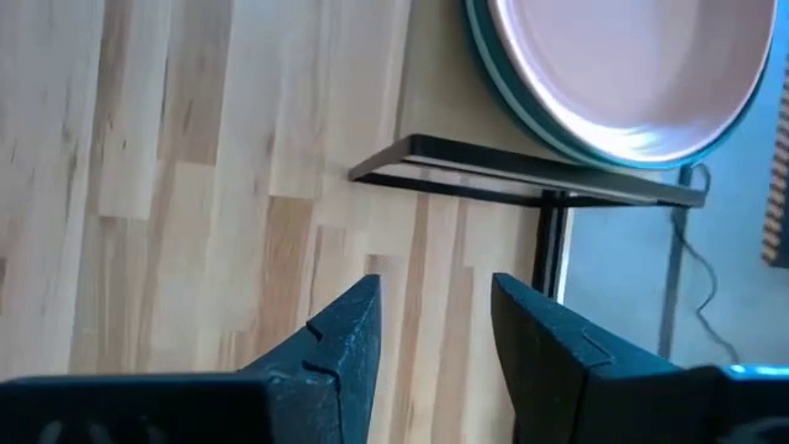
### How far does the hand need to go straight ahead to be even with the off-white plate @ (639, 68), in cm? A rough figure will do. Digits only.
15

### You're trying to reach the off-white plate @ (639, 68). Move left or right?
right

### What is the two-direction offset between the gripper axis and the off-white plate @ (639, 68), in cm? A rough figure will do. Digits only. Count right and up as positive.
[13, 6]

